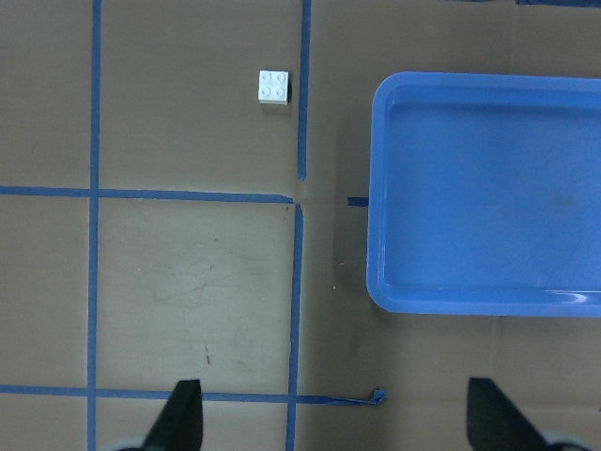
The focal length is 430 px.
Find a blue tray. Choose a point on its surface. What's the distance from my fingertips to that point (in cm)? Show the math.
Where the fingertips would meet: pixel (336, 383), depth ~ 16.0 cm
Blue tray: pixel (485, 188), depth ~ 51.1 cm
Ahead = object depth - fingertip depth = 51.1 - 16.0 = 35.1 cm
Right of the fingertips ~ 20.1 cm
Down from the fingertips ~ -10.2 cm
Total distance = sqrt(ahead**2 + right**2 + down**2) = sqrt(35.1**2 + 20.1**2 + (-10.2)**2) = 41.7 cm
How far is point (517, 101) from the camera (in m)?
0.502
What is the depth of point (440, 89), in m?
0.484
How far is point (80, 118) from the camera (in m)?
0.511
